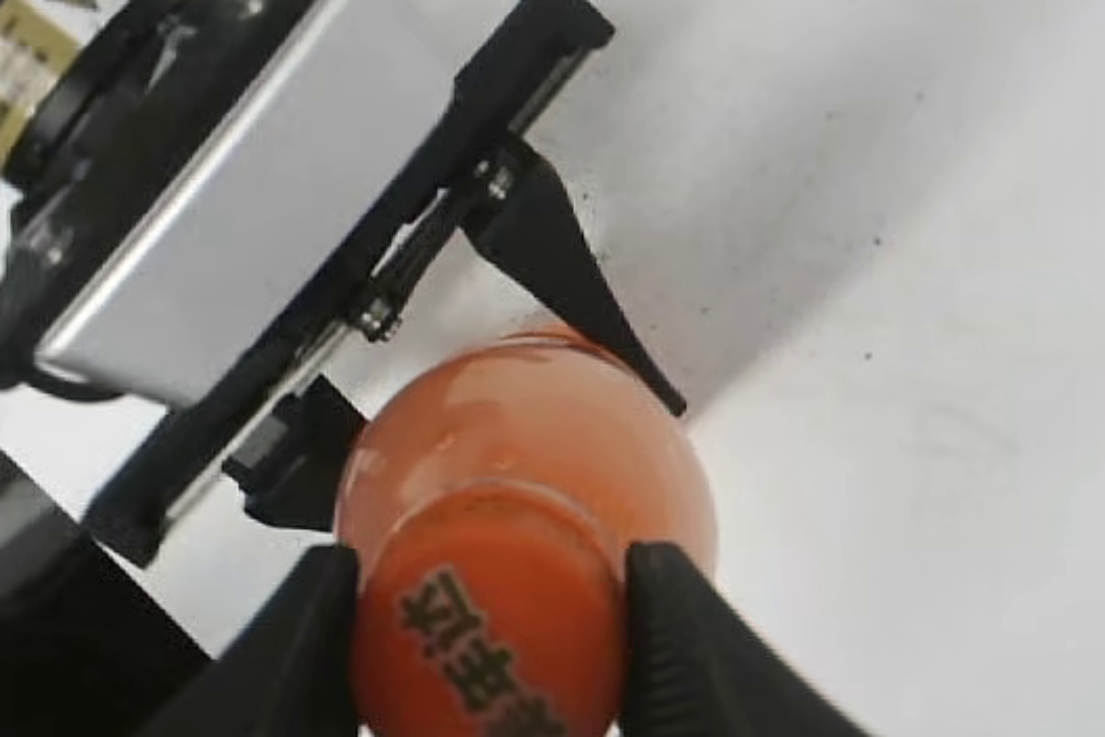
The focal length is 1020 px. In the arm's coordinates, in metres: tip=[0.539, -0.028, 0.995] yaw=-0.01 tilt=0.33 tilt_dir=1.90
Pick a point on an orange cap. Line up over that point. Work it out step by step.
Orange cap: at (494, 664)
Where the gripper would land: (495, 625)
Error right in the picture ≈ 0.001 m
Error up in the picture ≈ 0.002 m
Picture right, in the arm's axes = (cos(yaw), sin(yaw)) = (cos(-0.01), sin(-0.01)) = (1.000, -0.010)
Picture up, in the arm's axes = (-sin(yaw), cos(yaw)) = (0.010, 1.000)
Move = error right * picture right + error up * picture up = 0.001 * (1.000, -0.010) + 0.002 * (0.010, 1.000) = (0.001, 0.002) m
New position = tip + move = (0.539, -0.028) + (0.001, 0.002) = (0.540, -0.026) m
Distance to move = sqrt(0.001^2 + 0.002^2) = 0.002 m
Lined up before moving (within 0.02 m)? 0.002 < 0.02, so yes
